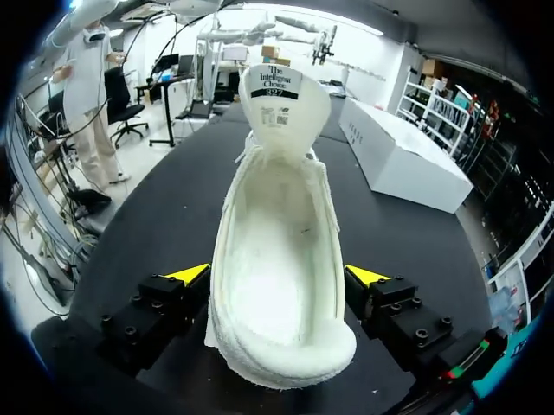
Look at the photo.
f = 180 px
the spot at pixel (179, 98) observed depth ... 6.1 feet
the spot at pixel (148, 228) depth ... 0.6 feet
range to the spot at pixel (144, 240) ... 0.6 feet
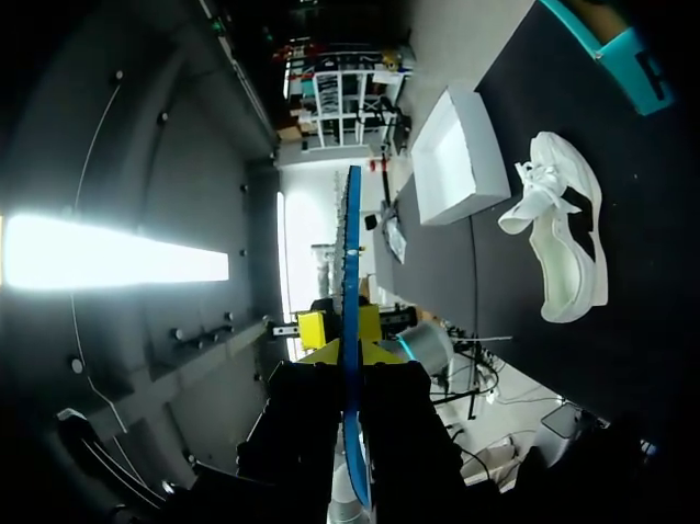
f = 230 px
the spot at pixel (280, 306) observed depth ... 15.9 feet
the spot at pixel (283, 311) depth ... 15.9 feet
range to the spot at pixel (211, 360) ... 8.2 feet
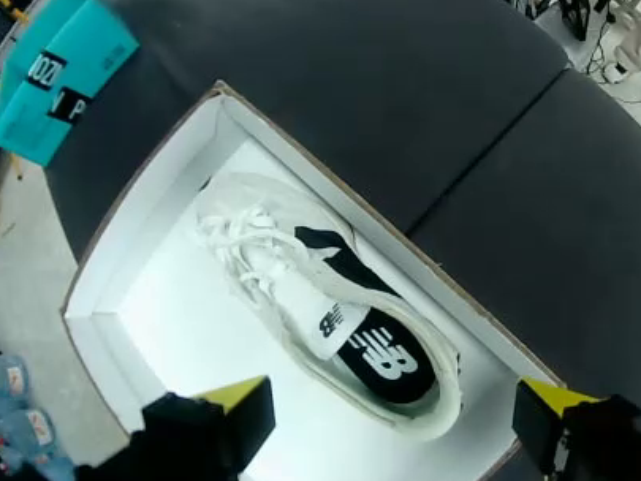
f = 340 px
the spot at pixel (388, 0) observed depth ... 1.2 feet
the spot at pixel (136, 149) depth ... 1.3 feet
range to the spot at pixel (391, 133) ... 1.1 feet
